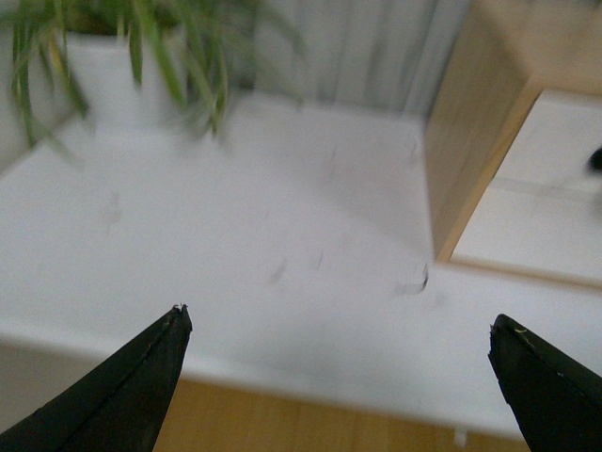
What's the z-distance of pixel (239, 260) from the camera? I need it in inches.
In camera coordinates, pixel (239, 260) has a depth of 15.8 inches.
Let me know the depth of pixel (521, 148). I need it in inches.
From the viewpoint of this photo, pixel (521, 148) is 11.5 inches away.
Which sits in front relative to the camera, pixel (77, 168) or pixel (558, 262)?
Comparing how far pixel (77, 168) and pixel (558, 262) are from the camera, the nearer is pixel (558, 262).
At what distance from the camera does pixel (162, 396) appear? I need it in inches.
The distance between the camera and pixel (162, 396) comes out to 3.4 inches.
